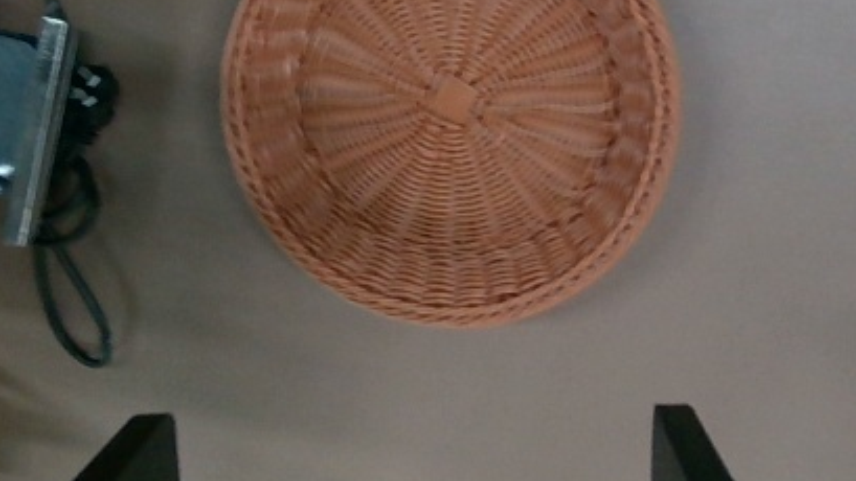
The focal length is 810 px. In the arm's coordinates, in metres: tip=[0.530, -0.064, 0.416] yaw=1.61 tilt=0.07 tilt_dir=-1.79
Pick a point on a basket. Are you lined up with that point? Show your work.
Basket: at (453, 80)
Spot straight below the gripper: (544, 134)
Offset right in the image ≈ -0.062 m
Offset up in the image ≈ 0.038 m
Image right, in the arm's axes = (cos(yaw), sin(yaw)) = (cos(1.61), sin(1.61)) = (-0.039, 0.999)
Image up, in the arm's axes = (-sin(yaw), cos(yaw)) = (-0.999, -0.039)
Move = offset right * image right + offset up * image up = -0.062 * (-0.039, 0.999) + 0.038 * (-0.999, -0.039) = (-0.036, -0.063) m
Goal = tip + move = (0.530, -0.064) + (-0.036, -0.063) = (0.494, -0.127) m
Distance to move = sqrt((-0.036)^2 + (-0.063)^2) = 0.073 m
Lined up (within 0.02 m)? 0.073 >= 0.02, so no
